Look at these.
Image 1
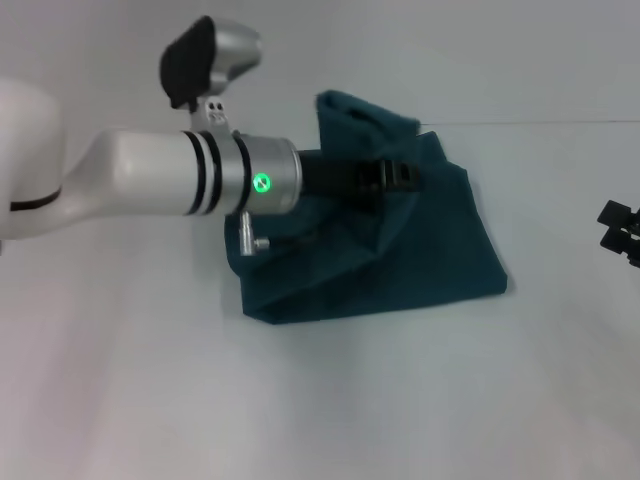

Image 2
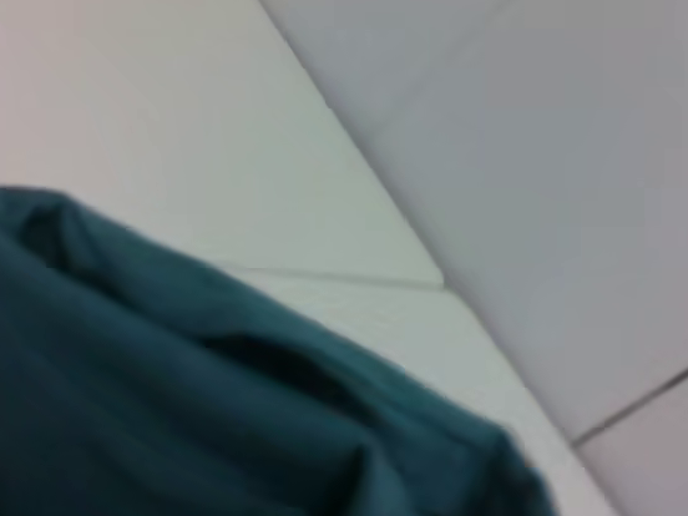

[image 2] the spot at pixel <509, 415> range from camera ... 643 millimetres
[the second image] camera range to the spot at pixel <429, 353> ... 609 millimetres
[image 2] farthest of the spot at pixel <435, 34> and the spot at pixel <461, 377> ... The spot at pixel <435, 34>
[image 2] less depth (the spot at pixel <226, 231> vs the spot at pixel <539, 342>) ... The spot at pixel <226, 231>
